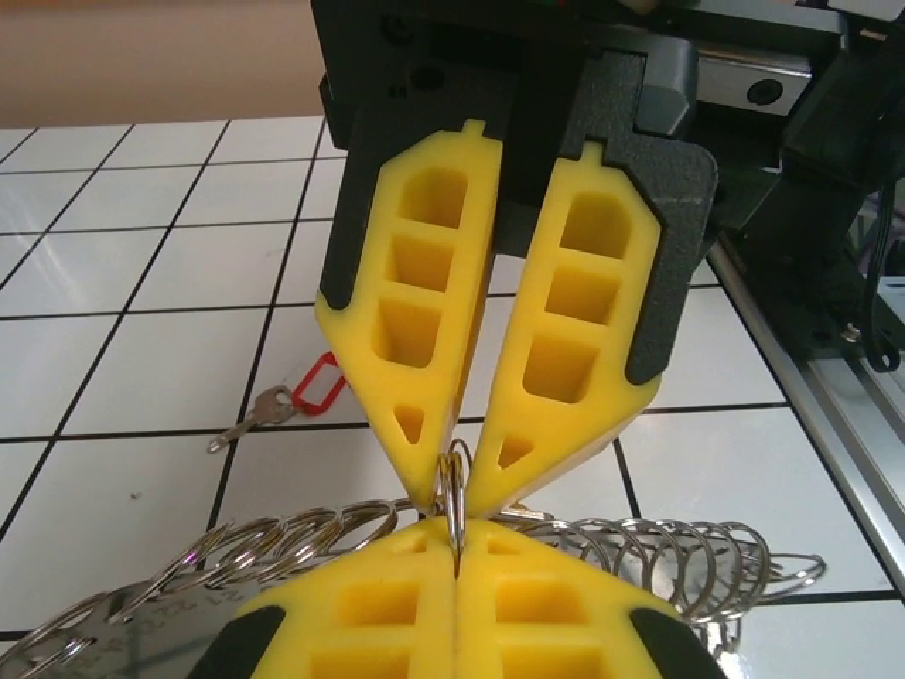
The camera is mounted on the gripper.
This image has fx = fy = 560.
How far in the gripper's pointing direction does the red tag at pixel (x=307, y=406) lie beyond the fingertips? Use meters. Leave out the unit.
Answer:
0.191
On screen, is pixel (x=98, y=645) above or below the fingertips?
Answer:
below
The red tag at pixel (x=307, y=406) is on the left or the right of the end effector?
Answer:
left
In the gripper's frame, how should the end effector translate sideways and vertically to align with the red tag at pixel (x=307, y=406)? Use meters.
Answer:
0.081 left, 0.096 down
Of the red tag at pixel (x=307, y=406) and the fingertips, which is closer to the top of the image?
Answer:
the red tag at pixel (x=307, y=406)
